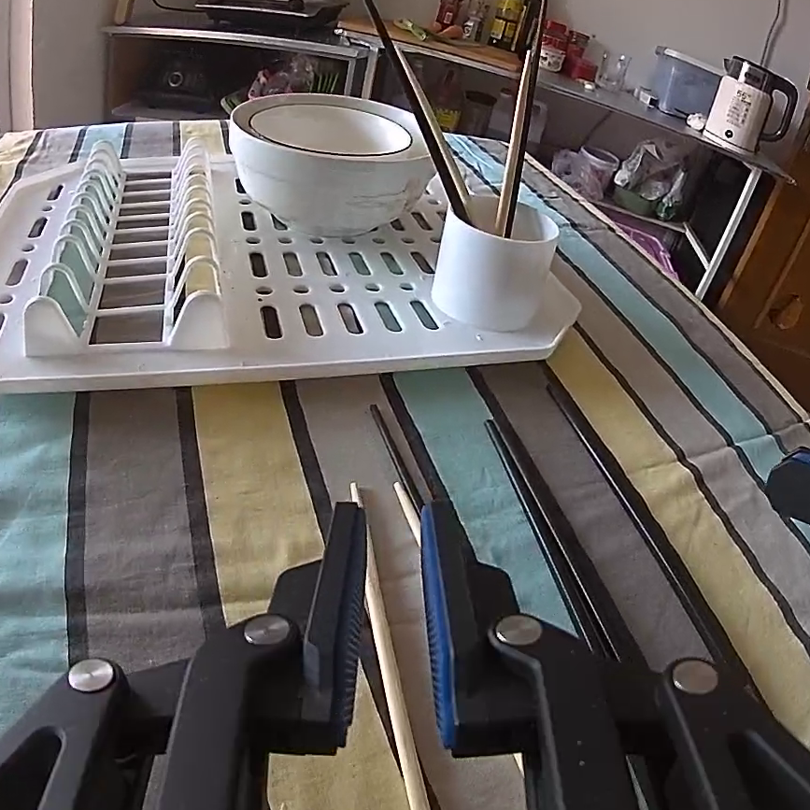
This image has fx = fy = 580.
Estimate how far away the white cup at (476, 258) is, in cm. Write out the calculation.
True span: about 6.5 cm
Edge pixels: (439, 249), (547, 277)
Span in pixels = sqrt((547 - 439)^2 + (277 - 249)^2) = 112 px
Distance from the camera = focal length * true span / span in pixels = 580 * 6.5 / 112 = 33.7 cm
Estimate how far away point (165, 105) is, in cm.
142.0
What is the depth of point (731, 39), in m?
1.335
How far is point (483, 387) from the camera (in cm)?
31.3
